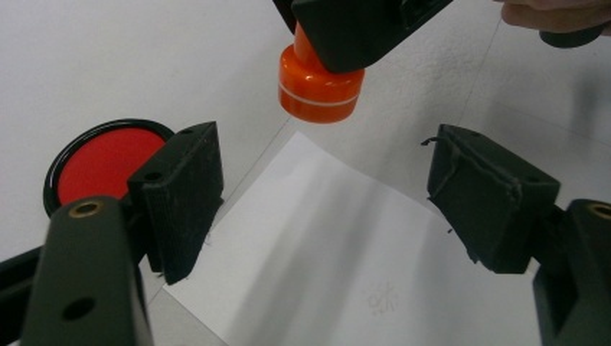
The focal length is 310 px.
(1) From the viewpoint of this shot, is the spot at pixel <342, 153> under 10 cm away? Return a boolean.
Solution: false
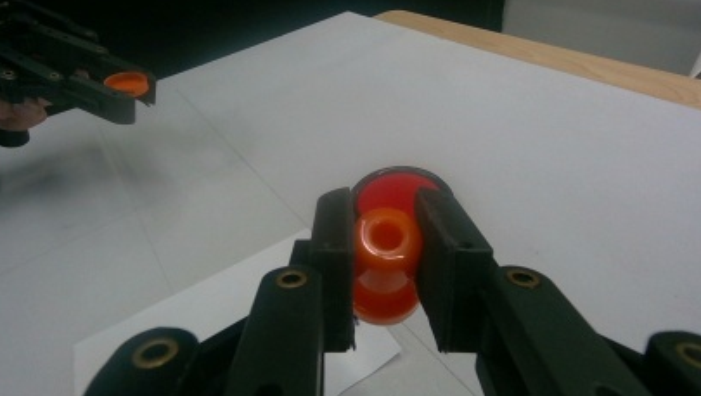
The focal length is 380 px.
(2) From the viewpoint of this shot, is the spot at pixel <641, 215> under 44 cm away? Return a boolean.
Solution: true
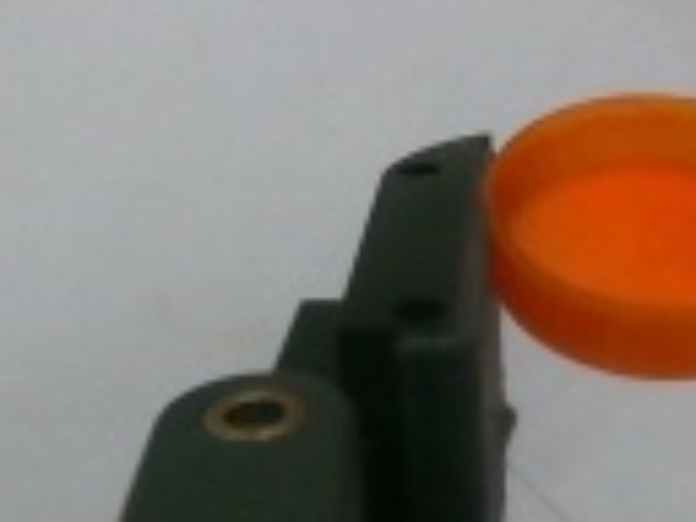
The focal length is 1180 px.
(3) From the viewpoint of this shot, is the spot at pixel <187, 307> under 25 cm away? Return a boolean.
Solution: true
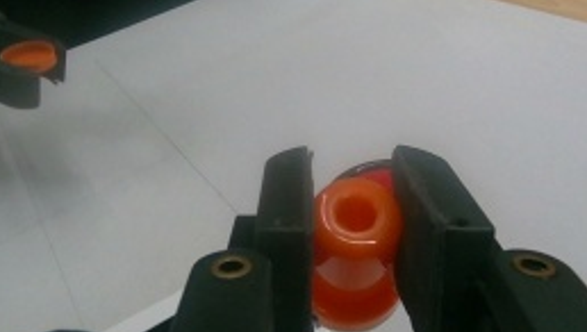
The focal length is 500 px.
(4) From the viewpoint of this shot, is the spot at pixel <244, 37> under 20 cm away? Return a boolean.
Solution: false
